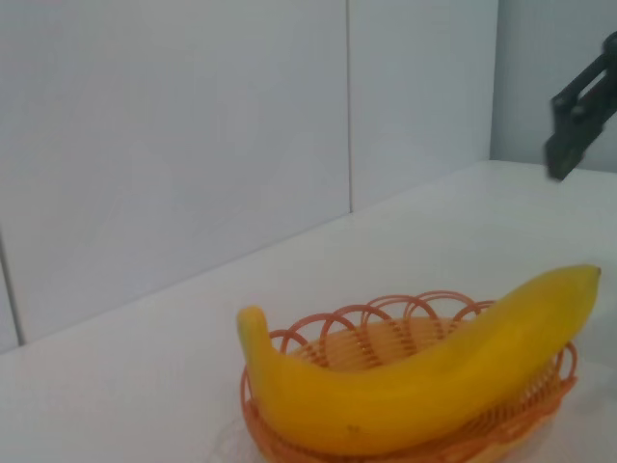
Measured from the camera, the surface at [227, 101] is 0.51 m away.
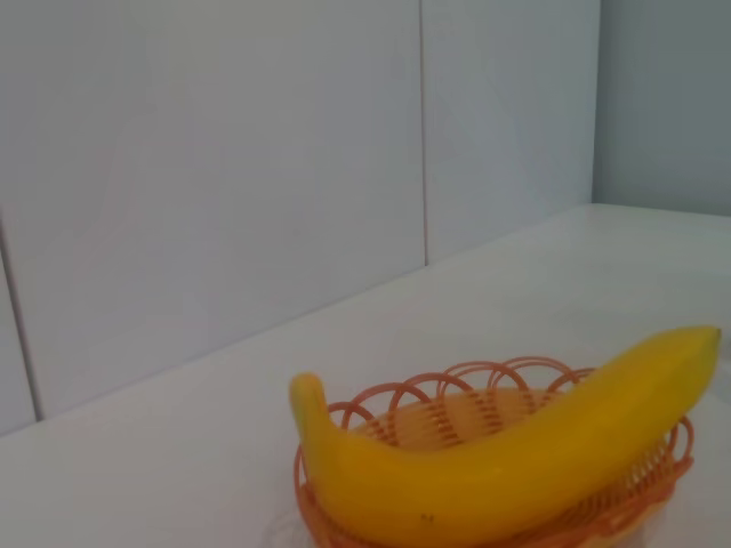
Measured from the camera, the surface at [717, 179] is 0.83 m away.
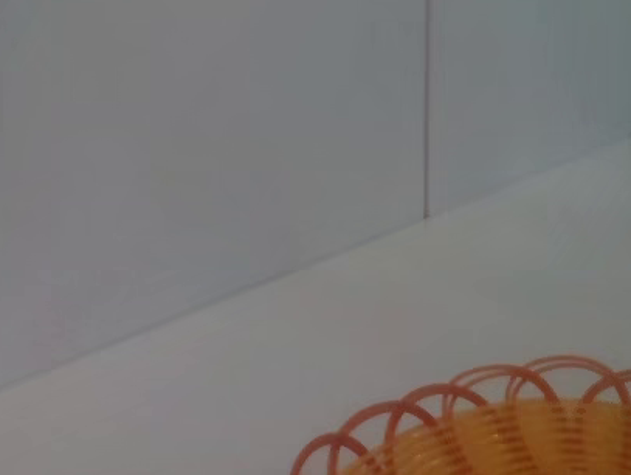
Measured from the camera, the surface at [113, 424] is 0.43 m away.
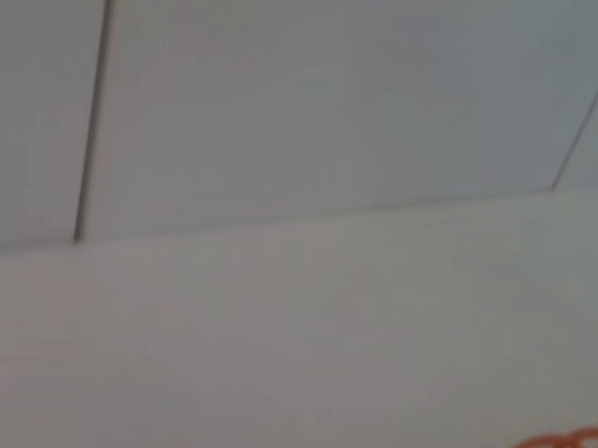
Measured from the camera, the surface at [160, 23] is 0.33 m away.
